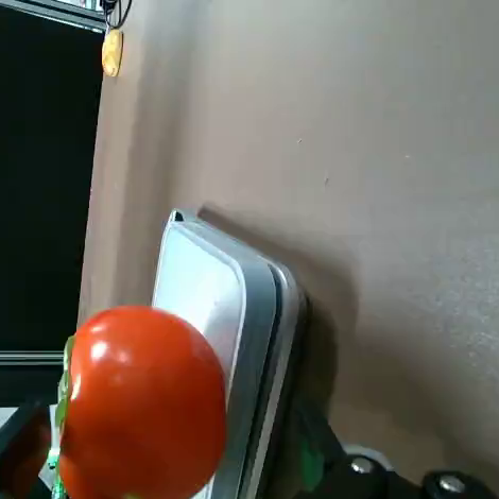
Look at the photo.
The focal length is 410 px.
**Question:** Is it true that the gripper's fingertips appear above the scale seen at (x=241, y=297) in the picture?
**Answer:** No.

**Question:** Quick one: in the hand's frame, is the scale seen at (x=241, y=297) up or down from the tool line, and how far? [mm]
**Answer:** Go 36 millimetres up.

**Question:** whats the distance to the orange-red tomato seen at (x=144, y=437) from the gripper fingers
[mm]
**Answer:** About 21 millimetres.

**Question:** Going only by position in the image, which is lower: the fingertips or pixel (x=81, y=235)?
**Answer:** The fingertips are lower in the image.

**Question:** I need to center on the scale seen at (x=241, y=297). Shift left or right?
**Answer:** From what I can see, right.

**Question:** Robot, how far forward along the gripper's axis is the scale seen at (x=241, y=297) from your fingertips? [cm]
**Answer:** The scale seen at (x=241, y=297): 1.9 centimetres.

